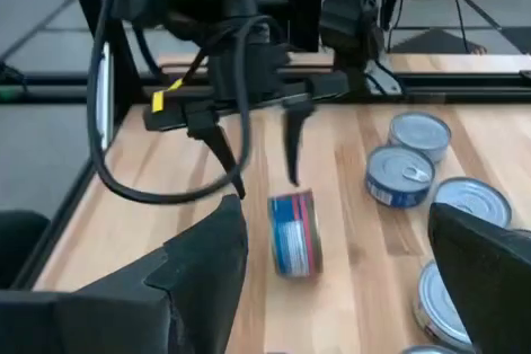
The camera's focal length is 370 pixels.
To move the blue-labelled tin at pixel [399, 169] farther from the middle of the picture, which way would it have to go, left or right?
[A] left
[B] right
Answer: B
If the goal is to get the blue-labelled tin at pixel [399, 169] farther from the photo's vertical midline, should I tap its left or right side?
[A] right
[B] left
Answer: B
